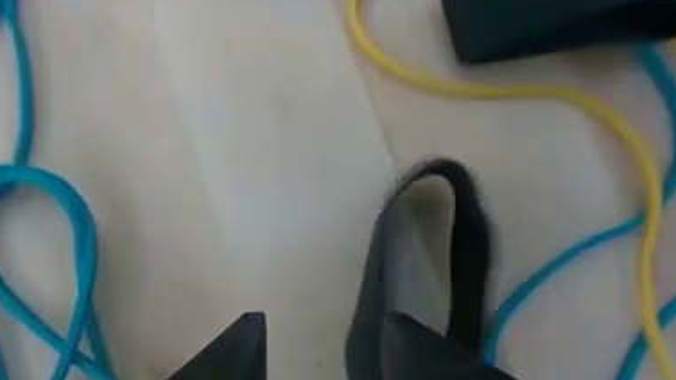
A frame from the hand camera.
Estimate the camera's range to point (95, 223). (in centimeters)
12.2 centimeters

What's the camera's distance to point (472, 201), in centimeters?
13.2 centimeters

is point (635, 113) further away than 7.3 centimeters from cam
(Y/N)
Y

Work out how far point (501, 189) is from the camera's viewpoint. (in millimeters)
134 millimeters

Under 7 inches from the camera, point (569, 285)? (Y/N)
Y

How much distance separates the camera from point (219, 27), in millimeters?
134 millimeters

